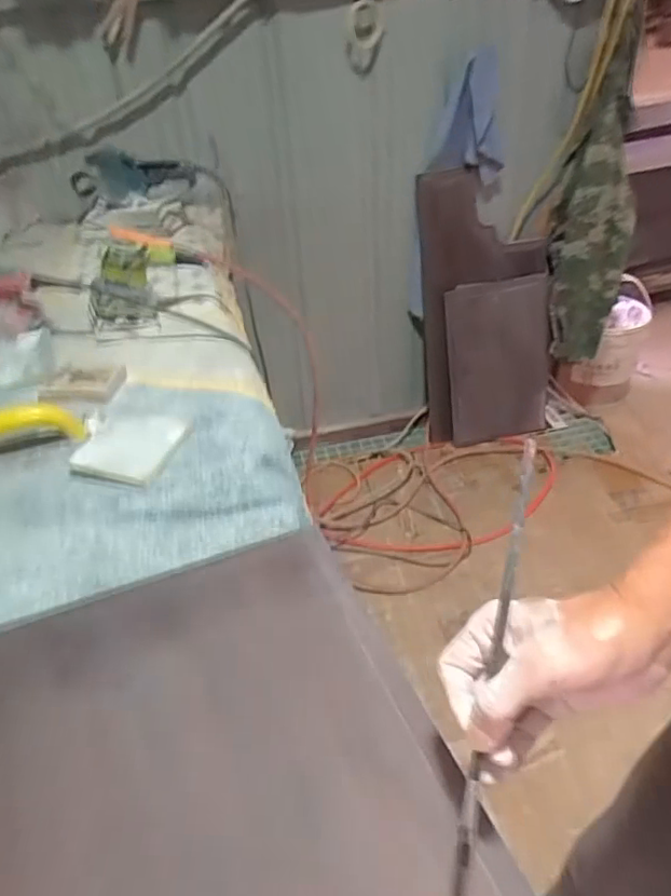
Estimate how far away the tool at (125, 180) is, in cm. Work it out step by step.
Opposite edges: (84, 163), (195, 185)
True span across the view ≈ 25.5 cm
Span in pixels = √((195 − 84)² + (185 − 163)²) = 113 px
Focal length ≈ 620 px
Depth = focal length × true span ÷ span in pixels = 620 × 25.5 ÷ 113 = 139.9 cm
